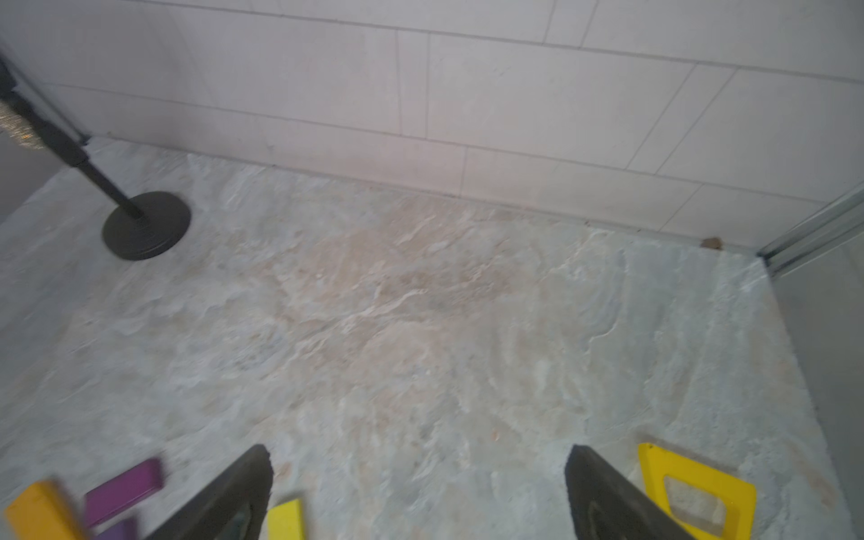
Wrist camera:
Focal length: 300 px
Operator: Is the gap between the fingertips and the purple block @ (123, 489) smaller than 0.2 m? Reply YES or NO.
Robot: NO
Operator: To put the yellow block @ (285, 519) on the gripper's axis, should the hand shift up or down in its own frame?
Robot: down
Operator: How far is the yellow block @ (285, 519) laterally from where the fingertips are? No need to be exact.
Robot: 13 cm left
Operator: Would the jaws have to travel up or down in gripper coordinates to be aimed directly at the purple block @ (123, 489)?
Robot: down
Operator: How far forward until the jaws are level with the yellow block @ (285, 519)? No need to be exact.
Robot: 10 cm
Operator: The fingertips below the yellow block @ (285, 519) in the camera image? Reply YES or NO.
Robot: NO
